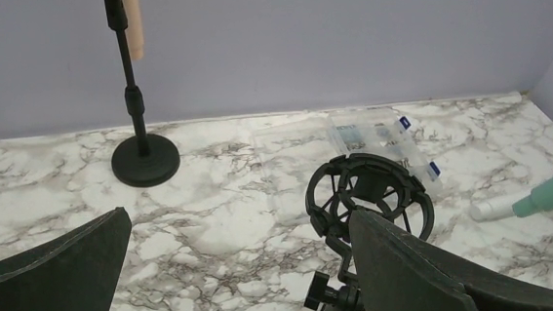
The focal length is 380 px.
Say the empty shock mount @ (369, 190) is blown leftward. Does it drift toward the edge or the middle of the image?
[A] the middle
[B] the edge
[A] the middle

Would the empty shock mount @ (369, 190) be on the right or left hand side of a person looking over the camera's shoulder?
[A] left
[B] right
[B] right

